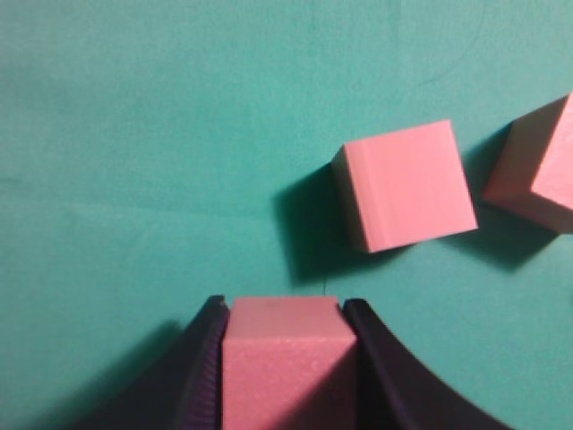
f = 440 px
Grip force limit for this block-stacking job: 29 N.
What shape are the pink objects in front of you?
They are cubes.
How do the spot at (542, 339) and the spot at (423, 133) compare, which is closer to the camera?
the spot at (423, 133)
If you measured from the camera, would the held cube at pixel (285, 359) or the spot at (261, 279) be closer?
the held cube at pixel (285, 359)
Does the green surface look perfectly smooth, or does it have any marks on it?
It has faint crease-like lines running across it.
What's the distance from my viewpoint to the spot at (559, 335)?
approximately 14.5cm
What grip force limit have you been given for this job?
The grip force limit is 29 N.
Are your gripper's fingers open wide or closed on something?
They are closed on a pink block.
